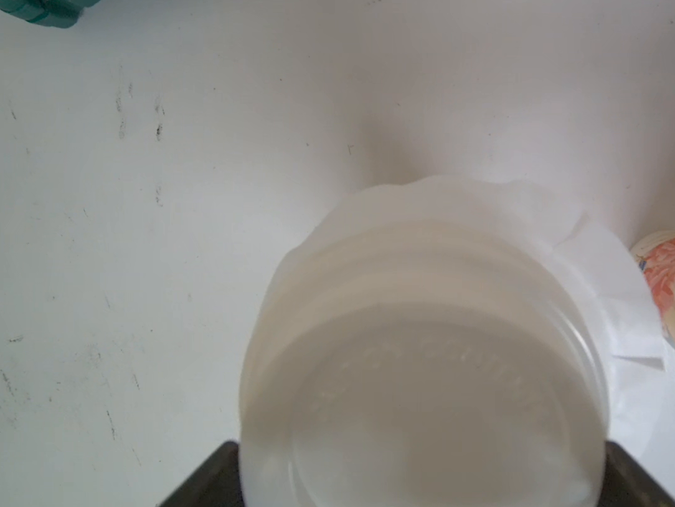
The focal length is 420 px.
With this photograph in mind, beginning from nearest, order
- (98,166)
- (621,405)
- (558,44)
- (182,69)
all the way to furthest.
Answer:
(621,405) → (558,44) → (182,69) → (98,166)

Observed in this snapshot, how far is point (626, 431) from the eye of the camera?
106 millimetres

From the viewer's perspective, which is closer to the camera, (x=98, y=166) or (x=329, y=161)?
(x=329, y=161)

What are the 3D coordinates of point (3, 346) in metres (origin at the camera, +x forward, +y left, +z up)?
(0.366, 0.236, -0.061)

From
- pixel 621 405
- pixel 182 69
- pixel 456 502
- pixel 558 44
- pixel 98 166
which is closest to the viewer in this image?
pixel 456 502

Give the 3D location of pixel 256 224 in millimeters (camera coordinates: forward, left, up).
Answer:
(301, 52, 20)

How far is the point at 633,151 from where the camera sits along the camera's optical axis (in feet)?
0.772

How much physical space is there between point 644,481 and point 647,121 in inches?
9.53

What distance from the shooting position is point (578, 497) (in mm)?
78

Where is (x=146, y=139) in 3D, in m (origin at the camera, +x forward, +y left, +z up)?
(0.304, 0.121, 0.072)

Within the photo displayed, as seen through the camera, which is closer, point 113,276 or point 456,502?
point 456,502

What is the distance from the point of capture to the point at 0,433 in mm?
385

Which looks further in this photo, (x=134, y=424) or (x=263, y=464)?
(x=134, y=424)

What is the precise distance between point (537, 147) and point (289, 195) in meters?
0.166

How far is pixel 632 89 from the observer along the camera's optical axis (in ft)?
0.747

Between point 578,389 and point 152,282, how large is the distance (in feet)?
1.001

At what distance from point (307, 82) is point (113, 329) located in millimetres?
218

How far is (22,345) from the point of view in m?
0.362

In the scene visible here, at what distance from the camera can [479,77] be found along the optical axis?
0.811 ft

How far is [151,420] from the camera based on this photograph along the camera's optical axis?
356 millimetres

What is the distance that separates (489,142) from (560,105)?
0.050 metres

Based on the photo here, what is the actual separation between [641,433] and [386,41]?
23.5 centimetres

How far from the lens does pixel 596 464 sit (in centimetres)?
7.7
